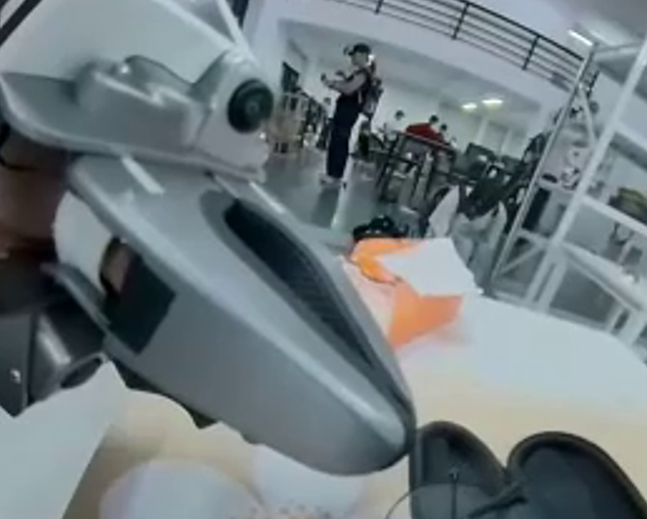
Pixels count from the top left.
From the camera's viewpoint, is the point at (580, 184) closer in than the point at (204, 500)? No
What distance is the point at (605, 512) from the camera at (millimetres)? About 137 millimeters
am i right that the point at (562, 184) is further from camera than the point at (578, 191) Yes
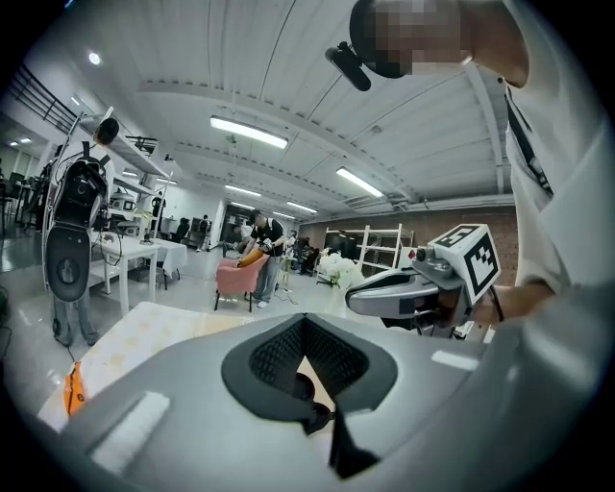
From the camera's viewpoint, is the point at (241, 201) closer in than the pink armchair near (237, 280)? No
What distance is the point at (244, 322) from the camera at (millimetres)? About 463 millimeters
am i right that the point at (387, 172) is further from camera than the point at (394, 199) No
